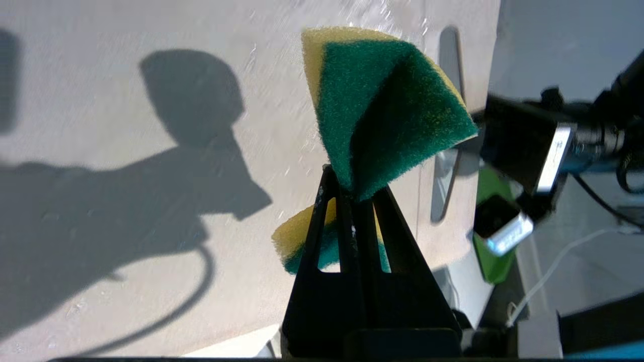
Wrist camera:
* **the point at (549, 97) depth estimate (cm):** 26
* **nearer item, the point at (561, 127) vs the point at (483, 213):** point at (561, 127)
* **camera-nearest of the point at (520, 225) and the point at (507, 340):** point at (520, 225)
